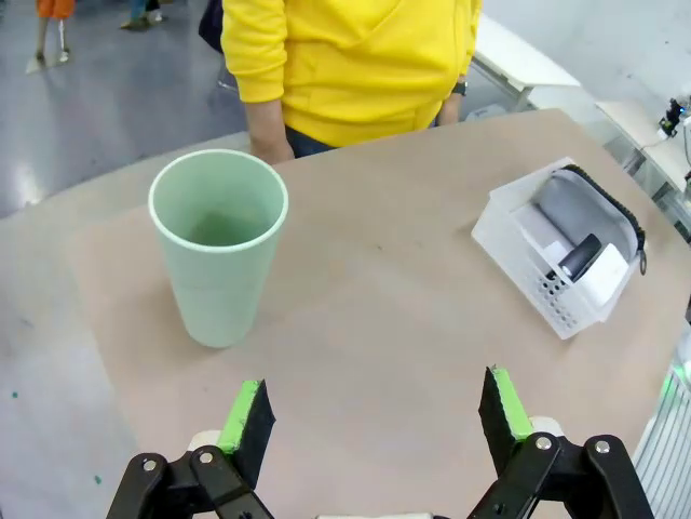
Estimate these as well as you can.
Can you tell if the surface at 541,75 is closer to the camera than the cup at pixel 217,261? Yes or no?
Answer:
No.
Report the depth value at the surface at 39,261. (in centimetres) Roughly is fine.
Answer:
From where the picture was taken, the surface at 39,261 is about 122 cm away.
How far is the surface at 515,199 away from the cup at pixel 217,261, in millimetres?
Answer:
A string stretched from the surface at 515,199 to the cup at pixel 217,261 would measure 467 mm.
